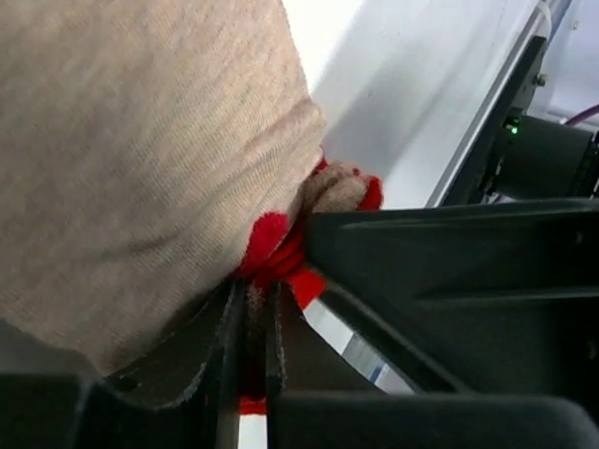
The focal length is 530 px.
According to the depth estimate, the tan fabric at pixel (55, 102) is 8.0cm from the camera.
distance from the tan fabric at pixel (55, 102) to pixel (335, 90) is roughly 10.2cm
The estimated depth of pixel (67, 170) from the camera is 8.6cm.
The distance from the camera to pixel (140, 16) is 8.8cm.
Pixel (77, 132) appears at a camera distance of 8.5cm.
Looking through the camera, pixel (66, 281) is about 9.2cm away.
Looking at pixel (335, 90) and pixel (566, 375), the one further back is pixel (335, 90).
